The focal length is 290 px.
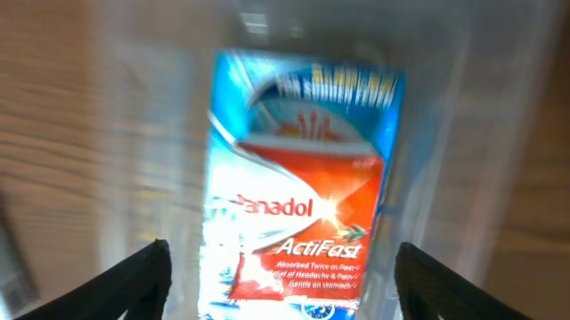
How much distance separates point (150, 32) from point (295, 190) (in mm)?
137

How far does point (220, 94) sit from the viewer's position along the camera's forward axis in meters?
0.155

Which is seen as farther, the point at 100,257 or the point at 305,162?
the point at 100,257

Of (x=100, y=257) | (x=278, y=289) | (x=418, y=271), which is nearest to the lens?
(x=418, y=271)

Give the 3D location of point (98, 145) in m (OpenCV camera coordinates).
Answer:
(-0.131, -0.010, 0.205)

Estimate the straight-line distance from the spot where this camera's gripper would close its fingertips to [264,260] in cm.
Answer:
7.9

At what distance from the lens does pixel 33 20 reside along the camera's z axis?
0.188 m

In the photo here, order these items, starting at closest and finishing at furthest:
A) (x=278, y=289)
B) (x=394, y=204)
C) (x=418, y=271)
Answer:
(x=418, y=271)
(x=278, y=289)
(x=394, y=204)

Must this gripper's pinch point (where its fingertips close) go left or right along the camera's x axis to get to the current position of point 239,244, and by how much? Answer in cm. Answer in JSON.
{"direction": "left", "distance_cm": 2.5}

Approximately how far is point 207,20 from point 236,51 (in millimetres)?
26

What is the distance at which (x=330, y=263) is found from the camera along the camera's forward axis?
168mm

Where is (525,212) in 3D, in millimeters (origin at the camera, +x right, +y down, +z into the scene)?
(166, 37, 196)

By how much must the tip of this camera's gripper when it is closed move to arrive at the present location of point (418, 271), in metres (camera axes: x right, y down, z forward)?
(0.037, -0.004, -0.016)

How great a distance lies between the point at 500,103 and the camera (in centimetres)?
18.2

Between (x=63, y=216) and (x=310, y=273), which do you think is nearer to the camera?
(x=310, y=273)

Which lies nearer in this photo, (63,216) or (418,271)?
(418,271)

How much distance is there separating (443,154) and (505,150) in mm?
40

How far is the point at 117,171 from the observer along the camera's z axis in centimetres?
20.8

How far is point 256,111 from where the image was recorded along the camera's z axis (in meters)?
0.156

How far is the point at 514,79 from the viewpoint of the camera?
17.8cm

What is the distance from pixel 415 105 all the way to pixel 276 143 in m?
0.097

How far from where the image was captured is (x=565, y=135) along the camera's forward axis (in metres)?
0.184

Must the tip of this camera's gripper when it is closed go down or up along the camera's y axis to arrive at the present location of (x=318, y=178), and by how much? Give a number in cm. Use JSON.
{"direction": "up", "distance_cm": 2.4}

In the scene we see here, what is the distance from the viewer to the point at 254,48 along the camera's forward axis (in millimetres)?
183

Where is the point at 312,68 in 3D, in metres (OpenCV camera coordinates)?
(0.016, -0.048, 0.153)

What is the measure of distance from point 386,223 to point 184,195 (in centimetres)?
14.5

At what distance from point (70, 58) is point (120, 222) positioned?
121mm
